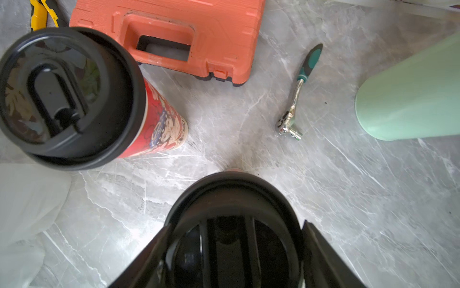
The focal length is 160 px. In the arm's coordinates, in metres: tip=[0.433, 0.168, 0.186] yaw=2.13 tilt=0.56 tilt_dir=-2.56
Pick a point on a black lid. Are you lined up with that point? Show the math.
Black lid: pixel (72, 80)
Where the gripper would land: (231, 187)
Error right in the image ≈ -0.091 m
Error up in the image ≈ 0.083 m
Image right, in the arm's axes = (cos(yaw), sin(yaw)) = (cos(2.13), sin(2.13)) = (-0.531, 0.848)
Image up, in the arm's axes = (-sin(yaw), cos(yaw)) = (-0.848, -0.531)
Move = error right * image right + error up * image up = -0.091 * (-0.531, 0.848) + 0.083 * (-0.848, -0.531) = (-0.022, -0.121) m
New position = tip + move = (0.433, 0.168) + (-0.022, -0.121) = (0.411, 0.047) m
Distance to move = sqrt((-0.022)^2 + (-0.121)^2) = 0.123 m
Lined up (within 0.02 m)? 0.123 >= 0.02, so no
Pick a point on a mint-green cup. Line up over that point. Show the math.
Mint-green cup: pixel (408, 100)
Where the gripper would land: (231, 187)
Error right in the image ≈ 0.211 m
Error up in the image ≈ 0.109 m
Image right, in the arm's axes = (cos(yaw), sin(yaw)) = (cos(2.13), sin(2.13)) = (-0.531, 0.848)
Image up, in the arm's axes = (-sin(yaw), cos(yaw)) = (-0.848, -0.531)
Move = error right * image right + error up * image up = 0.211 * (-0.531, 0.848) + 0.109 * (-0.848, -0.531) = (-0.204, 0.121) m
New position = tip + move = (0.433, 0.168) + (-0.204, 0.121) = (0.229, 0.289) m
Distance to move = sqrt((-0.204)^2 + 0.121^2) = 0.237 m
Already lined up (within 0.02 m)? 0.237 >= 0.02, so no
